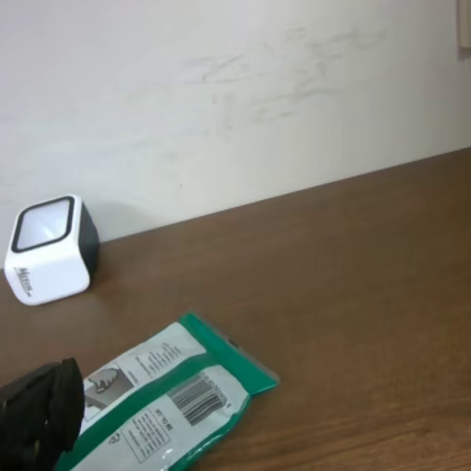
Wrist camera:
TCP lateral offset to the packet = Left: 0.084 m
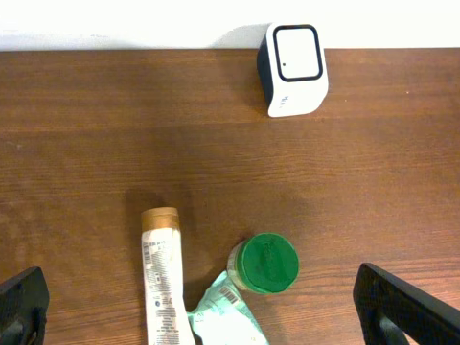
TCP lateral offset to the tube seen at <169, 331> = Left: 0.039 m
